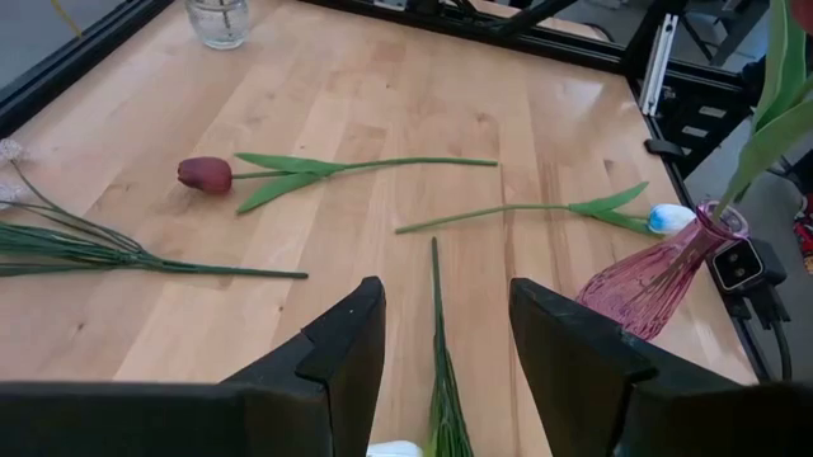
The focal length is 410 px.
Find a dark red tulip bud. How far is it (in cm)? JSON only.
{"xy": [205, 172], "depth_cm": 36.6}
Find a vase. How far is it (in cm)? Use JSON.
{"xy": [633, 292], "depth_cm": 32.2}
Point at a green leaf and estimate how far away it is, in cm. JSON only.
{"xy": [288, 183], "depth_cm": 40.7}
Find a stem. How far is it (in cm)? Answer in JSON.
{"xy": [422, 226], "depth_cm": 40.3}
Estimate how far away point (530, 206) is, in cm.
44.8
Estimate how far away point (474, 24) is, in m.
0.677
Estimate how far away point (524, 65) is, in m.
0.661
